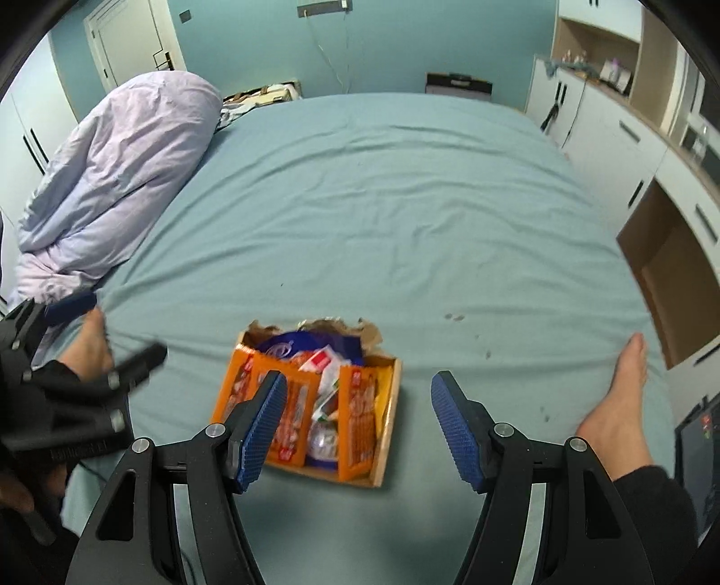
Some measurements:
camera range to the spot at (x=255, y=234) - 0.512 meters
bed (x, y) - (x=383, y=216)
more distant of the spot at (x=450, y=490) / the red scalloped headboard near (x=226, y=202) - Can't see any red scalloped headboard
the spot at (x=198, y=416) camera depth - 0.304 meters
